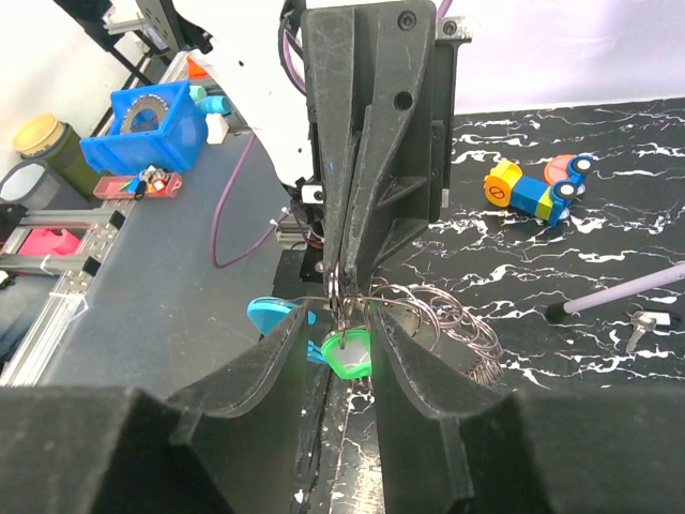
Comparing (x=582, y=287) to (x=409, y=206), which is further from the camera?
(x=582, y=287)

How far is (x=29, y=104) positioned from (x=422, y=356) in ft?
9.10

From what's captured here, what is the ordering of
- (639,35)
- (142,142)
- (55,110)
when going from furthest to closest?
1. (55,110)
2. (142,142)
3. (639,35)

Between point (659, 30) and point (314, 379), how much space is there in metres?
0.71

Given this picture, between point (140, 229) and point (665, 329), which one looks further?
point (140, 229)

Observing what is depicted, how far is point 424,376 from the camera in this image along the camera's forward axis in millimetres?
86

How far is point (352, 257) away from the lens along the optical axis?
0.15 meters

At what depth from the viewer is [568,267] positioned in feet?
1.79

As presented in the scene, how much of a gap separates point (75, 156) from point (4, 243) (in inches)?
56.72

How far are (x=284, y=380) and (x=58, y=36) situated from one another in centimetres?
288.2

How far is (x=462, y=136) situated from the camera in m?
0.71

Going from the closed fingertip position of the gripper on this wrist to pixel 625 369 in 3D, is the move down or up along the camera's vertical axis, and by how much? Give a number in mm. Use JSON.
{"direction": "down", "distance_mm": 102}

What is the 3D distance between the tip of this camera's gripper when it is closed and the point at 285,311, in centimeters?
5.0

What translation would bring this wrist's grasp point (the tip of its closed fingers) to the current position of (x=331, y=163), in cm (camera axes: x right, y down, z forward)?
(-0.3, -5.9, 1.9)

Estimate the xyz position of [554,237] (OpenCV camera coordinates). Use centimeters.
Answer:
(29.1, -3.3, 57.2)

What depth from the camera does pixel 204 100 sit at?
35.94 inches

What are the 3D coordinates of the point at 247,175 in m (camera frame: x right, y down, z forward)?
(-0.185, -0.167, 0.814)

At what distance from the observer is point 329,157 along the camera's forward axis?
170 millimetres

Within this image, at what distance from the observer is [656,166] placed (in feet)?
1.92

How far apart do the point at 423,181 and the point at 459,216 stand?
0.45 metres

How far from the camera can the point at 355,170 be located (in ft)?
0.54

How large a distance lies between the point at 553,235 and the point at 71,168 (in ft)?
7.36

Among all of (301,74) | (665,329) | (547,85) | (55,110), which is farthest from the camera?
(55,110)

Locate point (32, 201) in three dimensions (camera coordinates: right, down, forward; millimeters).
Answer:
(-1423, -272, 1902)

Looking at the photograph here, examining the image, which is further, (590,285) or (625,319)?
(590,285)

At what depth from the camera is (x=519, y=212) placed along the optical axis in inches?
23.88

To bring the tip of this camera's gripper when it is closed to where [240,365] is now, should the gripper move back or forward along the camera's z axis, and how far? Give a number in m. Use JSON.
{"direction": "back", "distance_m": 0.058}
